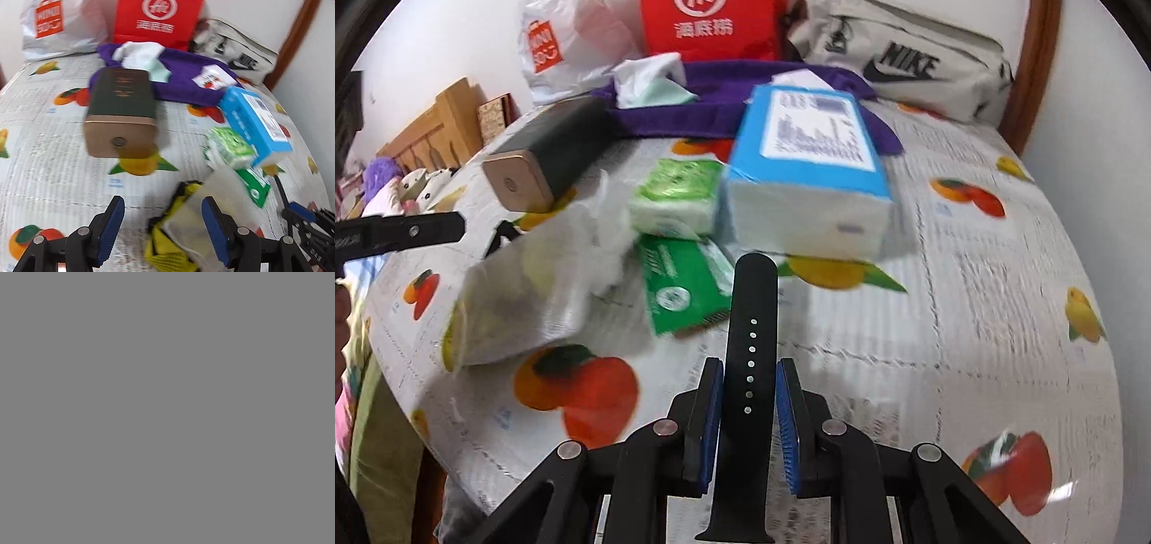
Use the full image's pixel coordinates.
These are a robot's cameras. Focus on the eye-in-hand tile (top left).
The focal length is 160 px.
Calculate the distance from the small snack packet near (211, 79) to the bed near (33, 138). Approximately 37.6 cm
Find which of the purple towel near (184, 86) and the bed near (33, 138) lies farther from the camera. The purple towel
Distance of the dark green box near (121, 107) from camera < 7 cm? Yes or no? No
